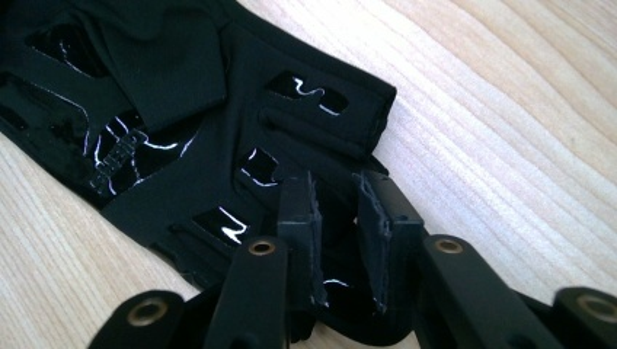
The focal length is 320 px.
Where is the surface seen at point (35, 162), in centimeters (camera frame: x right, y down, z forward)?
(-9.7, -0.5, 11.2)

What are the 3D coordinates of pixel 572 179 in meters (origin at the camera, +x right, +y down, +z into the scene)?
(0.100, 0.002, 0.118)

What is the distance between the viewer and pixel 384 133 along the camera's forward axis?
0.382 ft

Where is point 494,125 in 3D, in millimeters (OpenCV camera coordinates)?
(73, -19, 123)

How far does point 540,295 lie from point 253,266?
0.349 feet

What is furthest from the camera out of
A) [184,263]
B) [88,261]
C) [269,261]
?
[88,261]

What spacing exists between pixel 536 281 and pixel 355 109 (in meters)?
0.088

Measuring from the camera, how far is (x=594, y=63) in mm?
126

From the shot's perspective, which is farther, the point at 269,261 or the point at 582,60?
the point at 582,60

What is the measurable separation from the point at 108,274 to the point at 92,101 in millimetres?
63

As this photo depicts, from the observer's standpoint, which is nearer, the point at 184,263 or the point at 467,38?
the point at 184,263

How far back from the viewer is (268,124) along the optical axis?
0.356 feet

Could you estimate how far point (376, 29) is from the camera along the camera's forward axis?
0.132 meters

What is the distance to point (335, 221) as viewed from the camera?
9.9cm

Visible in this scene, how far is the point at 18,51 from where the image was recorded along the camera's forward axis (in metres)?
0.114

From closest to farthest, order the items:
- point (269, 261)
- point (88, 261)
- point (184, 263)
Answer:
point (269, 261)
point (184, 263)
point (88, 261)

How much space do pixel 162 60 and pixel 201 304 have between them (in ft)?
0.292

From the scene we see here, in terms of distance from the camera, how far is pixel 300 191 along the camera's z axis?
89 millimetres

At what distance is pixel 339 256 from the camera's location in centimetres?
9.7

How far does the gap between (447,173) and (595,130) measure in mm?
61

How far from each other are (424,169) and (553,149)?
51 mm

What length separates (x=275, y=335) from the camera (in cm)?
4.7
